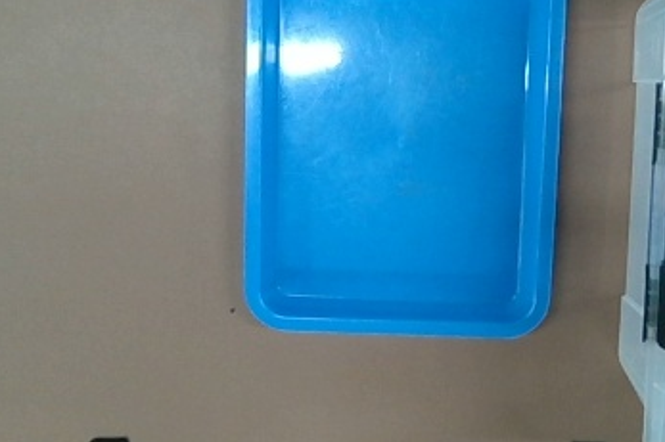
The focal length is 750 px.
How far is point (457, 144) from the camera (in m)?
0.652
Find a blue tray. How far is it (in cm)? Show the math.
Position in the image: (405, 58)
Edges: (246, 133), (558, 141)
Size in the image = √((558 - 246)² + (141 - 133)²) = 312 px
Physical size ≈ 26.5 cm
Distance from the camera = focal length × physical size / size in the image = 750 × 26.5 / 312 = 63.7 cm
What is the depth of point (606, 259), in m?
0.665
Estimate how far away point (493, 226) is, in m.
0.661
